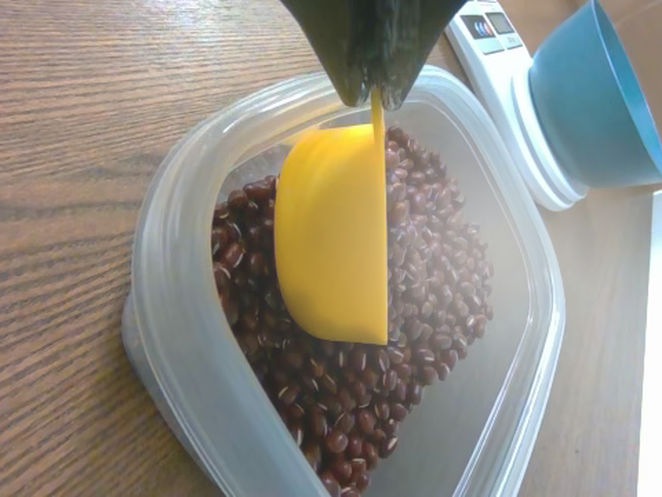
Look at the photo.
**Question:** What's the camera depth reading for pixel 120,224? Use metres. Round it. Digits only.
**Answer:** 0.14

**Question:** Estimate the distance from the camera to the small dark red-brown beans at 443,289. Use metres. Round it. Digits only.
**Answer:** 0.17

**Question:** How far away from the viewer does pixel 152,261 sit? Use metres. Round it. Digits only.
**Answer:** 0.08

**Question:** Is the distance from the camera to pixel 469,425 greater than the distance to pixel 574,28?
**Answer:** no

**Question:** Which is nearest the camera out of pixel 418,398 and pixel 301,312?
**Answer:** pixel 301,312

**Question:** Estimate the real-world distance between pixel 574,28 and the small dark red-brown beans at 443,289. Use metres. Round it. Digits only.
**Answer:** 0.30

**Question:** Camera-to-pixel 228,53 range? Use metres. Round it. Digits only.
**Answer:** 0.19

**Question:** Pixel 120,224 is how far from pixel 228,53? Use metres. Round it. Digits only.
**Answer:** 0.09

